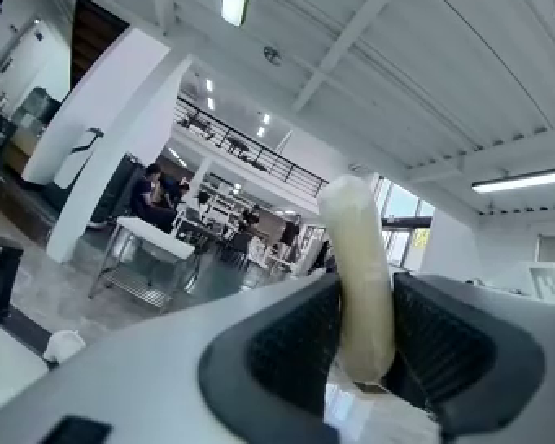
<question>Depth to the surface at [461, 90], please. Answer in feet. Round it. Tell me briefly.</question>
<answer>The camera is 5 feet from the surface at [461, 90].</answer>
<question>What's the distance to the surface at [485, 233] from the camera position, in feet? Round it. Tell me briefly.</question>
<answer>11 feet.</answer>
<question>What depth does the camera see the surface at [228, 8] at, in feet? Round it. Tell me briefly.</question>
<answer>Roughly 5 feet.</answer>
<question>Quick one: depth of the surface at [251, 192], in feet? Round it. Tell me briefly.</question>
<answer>The camera is 18 feet from the surface at [251, 192].</answer>
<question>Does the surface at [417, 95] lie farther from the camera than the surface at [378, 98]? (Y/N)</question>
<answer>N</answer>
